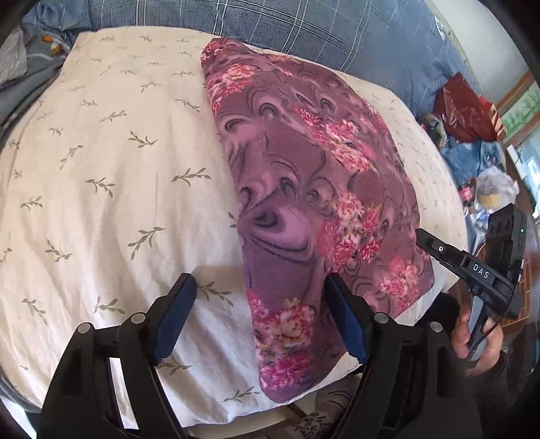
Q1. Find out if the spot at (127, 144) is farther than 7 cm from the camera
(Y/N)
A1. Y

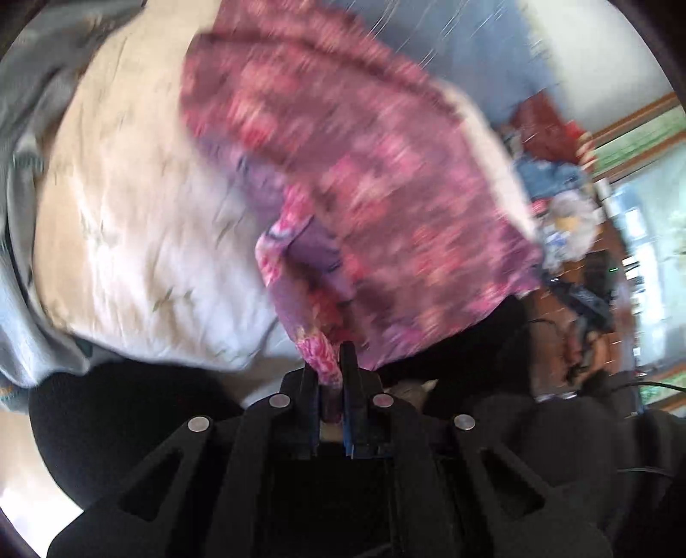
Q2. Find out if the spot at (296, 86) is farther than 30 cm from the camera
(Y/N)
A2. N

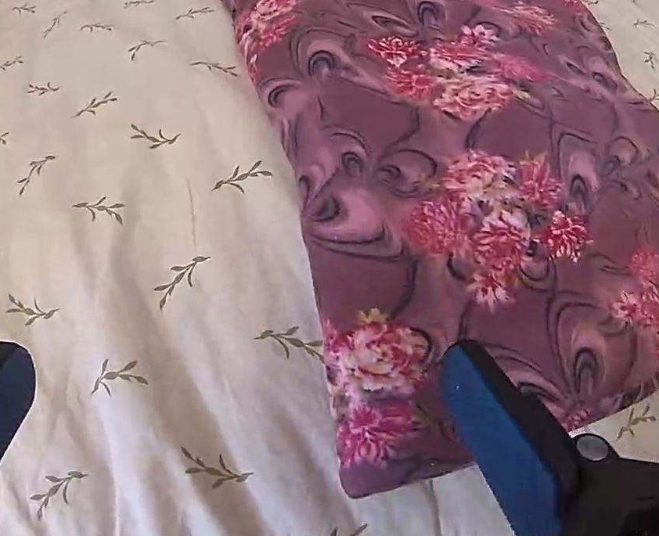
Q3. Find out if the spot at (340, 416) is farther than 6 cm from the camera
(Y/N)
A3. Y

